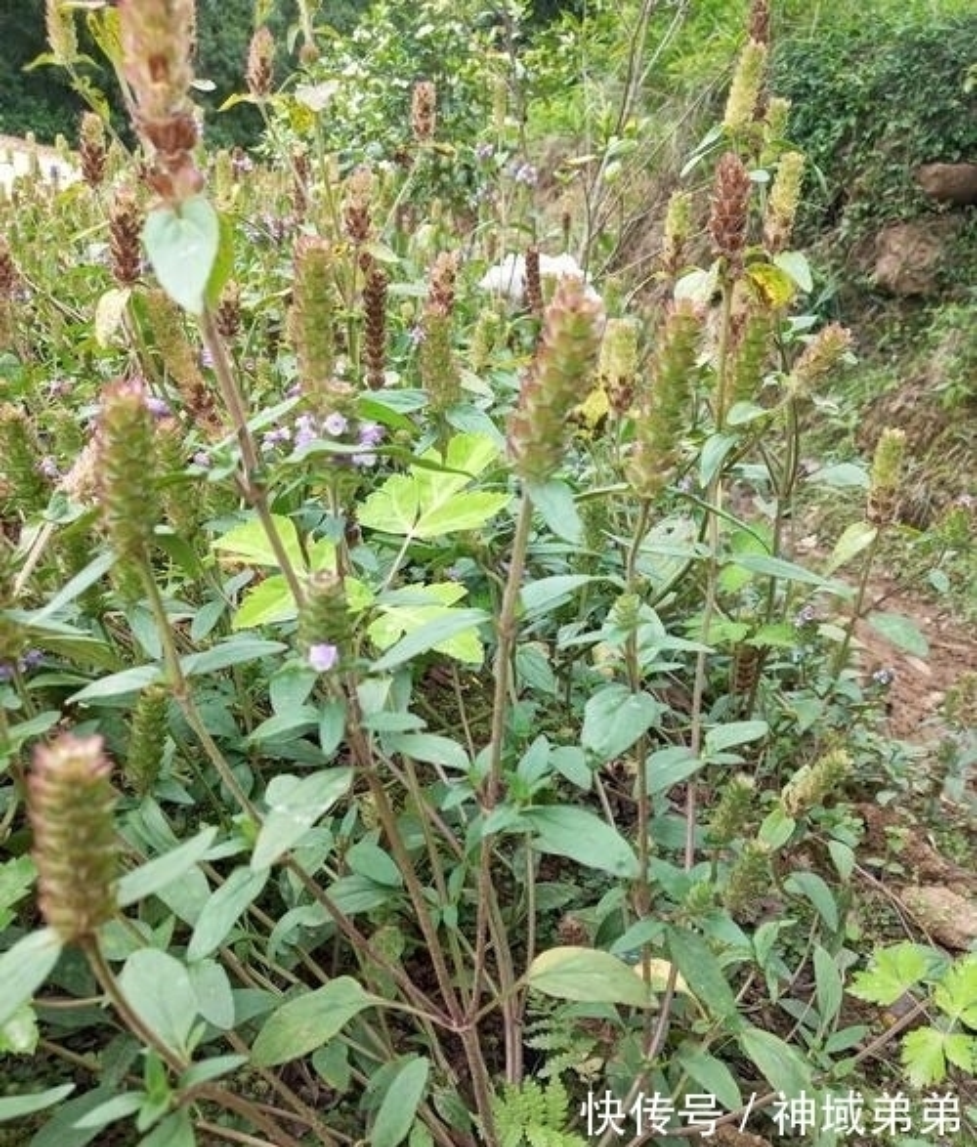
Prompt: Longest visible extent of the seed head at pixel x=73, y=835, in cm?
Response: Estimated 4.4 centimeters.

Prompt: Can the hand, opened 0.7 centimeters, get around the seed head at pixel x=73, y=835? (Y/N)
Response: N

Prompt: Not the length, the width: how wide is the oval leaf at pixel x=309, y=1020, in cm?
Response: Close to 1.5 centimeters.

Prompt: What's nearer the camera in this picture, the seed head at pixel x=73, y=835 or the oval leaf at pixel x=309, y=1020?
Response: I'd say the seed head.

